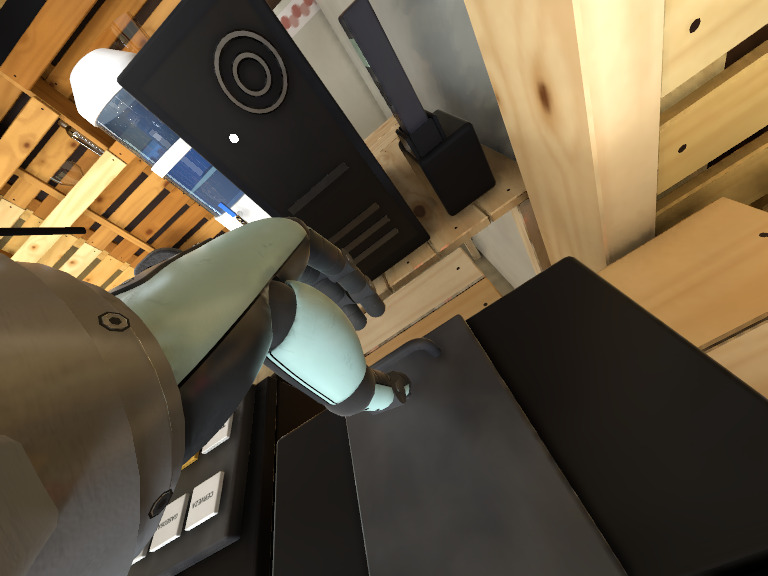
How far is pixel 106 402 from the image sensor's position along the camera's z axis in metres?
0.04

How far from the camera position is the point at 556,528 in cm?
12.9

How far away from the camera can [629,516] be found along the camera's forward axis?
0.13 metres

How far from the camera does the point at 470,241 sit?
5.381ft

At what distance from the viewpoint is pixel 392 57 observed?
0.38 meters

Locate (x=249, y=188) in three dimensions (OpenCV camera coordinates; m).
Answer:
(-0.191, -0.141, 0.413)

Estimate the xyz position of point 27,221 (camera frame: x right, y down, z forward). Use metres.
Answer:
(-1.938, -0.362, 1.581)

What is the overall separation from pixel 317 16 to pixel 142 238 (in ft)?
5.15

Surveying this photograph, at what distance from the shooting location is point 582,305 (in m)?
0.18

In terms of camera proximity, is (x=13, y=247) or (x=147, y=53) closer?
(x=147, y=53)

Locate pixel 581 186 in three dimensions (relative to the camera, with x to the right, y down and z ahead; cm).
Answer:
(20.4, -10.5, 30.0)

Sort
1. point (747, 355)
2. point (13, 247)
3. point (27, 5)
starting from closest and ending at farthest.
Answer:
1. point (747, 355)
2. point (27, 5)
3. point (13, 247)

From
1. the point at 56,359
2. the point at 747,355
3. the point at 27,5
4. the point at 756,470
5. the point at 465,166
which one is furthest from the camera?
the point at 27,5

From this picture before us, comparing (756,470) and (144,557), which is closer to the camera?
(756,470)

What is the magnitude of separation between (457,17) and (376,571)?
607mm

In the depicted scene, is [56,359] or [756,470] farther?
[756,470]

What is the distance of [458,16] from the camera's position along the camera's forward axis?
0.41m

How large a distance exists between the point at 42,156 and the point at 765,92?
7.815ft

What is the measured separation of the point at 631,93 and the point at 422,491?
0.33 m

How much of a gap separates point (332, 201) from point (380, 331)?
223 mm

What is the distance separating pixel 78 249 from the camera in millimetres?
1729

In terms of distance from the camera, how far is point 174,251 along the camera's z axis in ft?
5.34

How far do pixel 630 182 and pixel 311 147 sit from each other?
0.37 meters
